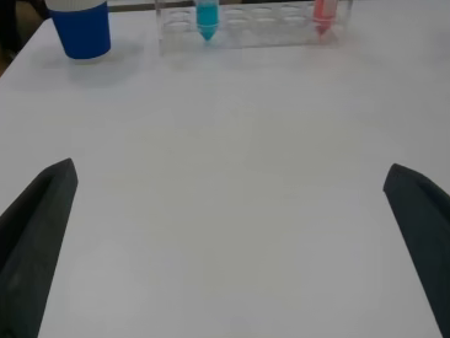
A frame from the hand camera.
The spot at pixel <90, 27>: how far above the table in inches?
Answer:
The spot at pixel <90, 27> is 1.8 inches above the table.
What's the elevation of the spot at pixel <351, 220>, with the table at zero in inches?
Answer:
Measured up from the table, the spot at pixel <351, 220> is at 0.0 inches.
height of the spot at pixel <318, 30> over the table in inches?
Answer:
The spot at pixel <318, 30> is 0.6 inches above the table.
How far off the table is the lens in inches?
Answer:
The lens's height over the table is 8.7 inches.
